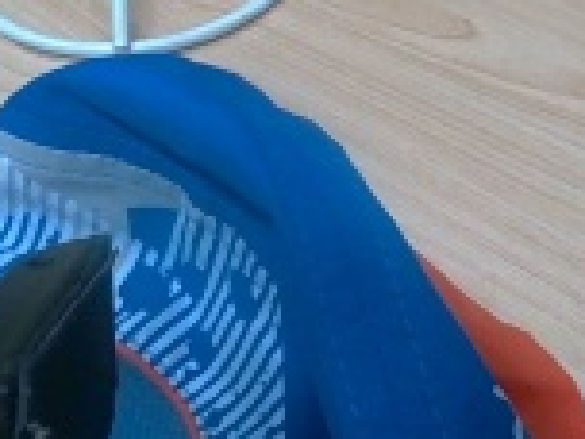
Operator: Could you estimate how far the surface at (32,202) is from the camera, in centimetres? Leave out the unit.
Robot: 18.4
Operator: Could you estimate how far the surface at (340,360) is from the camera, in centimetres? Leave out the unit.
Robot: 10.9
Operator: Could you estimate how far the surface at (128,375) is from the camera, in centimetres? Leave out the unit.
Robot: 17.9
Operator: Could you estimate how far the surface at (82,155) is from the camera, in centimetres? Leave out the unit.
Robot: 17.1
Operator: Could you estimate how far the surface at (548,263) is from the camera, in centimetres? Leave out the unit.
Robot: 24.2
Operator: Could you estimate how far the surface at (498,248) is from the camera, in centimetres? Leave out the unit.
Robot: 24.4
